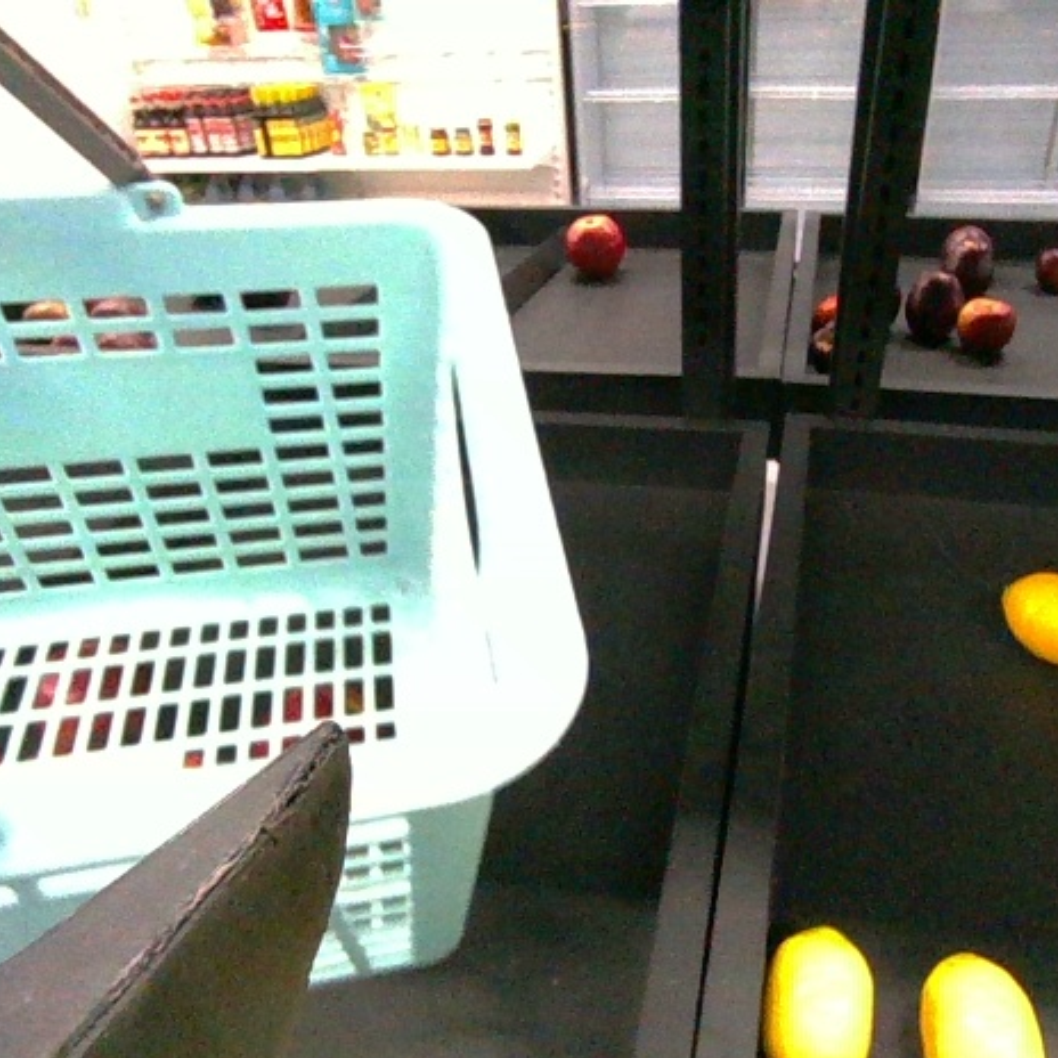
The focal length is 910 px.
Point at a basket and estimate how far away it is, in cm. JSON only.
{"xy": [190, 568], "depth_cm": 46.1}
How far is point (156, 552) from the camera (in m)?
0.446
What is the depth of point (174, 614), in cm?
46.1
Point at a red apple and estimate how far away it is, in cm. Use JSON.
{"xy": [596, 242], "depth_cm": 144.3}
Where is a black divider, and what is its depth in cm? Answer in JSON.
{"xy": [728, 680], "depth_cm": 60.6}
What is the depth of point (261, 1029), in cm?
8.5
